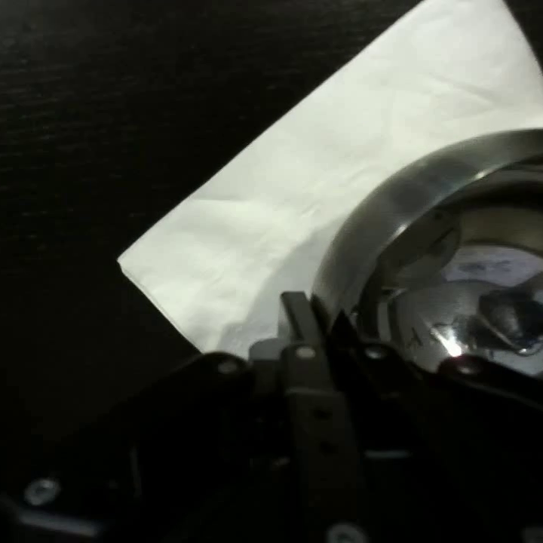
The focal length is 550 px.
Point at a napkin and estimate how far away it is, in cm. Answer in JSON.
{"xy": [443, 84], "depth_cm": 20.5}
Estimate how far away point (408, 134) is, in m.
0.209
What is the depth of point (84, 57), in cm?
20.9
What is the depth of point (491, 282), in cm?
17.8
